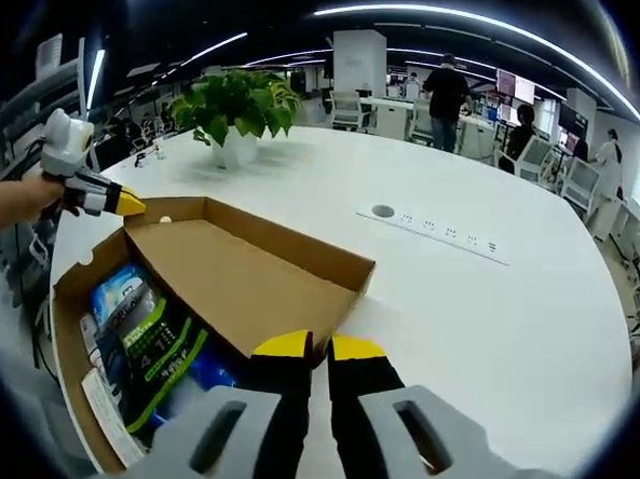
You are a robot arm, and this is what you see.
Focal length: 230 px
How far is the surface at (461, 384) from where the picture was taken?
~15.6 cm
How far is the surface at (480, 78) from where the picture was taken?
~332.0 cm
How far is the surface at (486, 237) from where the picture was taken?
~33.1 cm
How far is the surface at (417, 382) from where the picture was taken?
~16.8 cm
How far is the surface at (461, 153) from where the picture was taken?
~227.3 cm
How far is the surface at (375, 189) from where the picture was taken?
~47.1 cm
